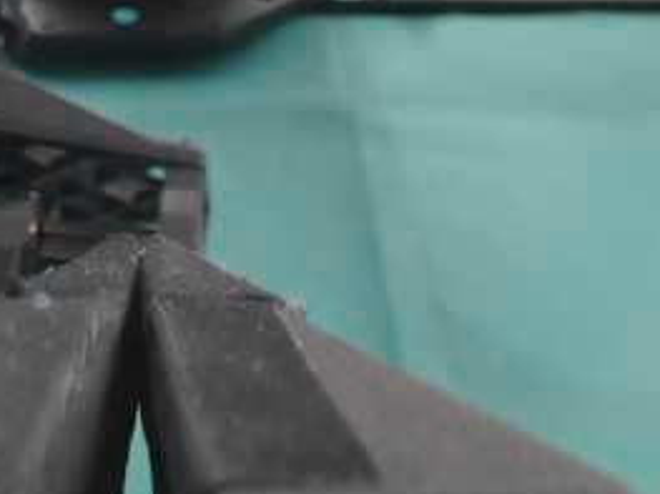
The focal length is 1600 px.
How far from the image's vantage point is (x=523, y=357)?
0.54m

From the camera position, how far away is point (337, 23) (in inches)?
27.54

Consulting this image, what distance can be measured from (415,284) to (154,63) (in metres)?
0.17

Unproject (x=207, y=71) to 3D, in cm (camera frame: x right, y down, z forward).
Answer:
(-5.1, -7.3, 66.2)

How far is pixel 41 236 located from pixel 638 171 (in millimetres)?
349

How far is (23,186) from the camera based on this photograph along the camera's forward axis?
34.0 centimetres

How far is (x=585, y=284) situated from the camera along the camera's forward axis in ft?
1.88

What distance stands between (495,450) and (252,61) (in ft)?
1.99

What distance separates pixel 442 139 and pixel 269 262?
10.6cm

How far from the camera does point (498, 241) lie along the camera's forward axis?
0.59 m

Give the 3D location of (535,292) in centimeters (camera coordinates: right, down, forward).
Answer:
(7.0, 1.5, 56.5)

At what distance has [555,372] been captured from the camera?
0.54 metres

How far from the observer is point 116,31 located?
2.151 ft

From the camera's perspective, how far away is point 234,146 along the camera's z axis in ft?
2.03

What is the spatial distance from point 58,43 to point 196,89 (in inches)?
2.40

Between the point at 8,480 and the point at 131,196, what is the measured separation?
0.930ft

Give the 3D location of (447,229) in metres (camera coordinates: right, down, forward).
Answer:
(0.042, -0.006, 0.589)

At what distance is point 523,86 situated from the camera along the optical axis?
670 millimetres
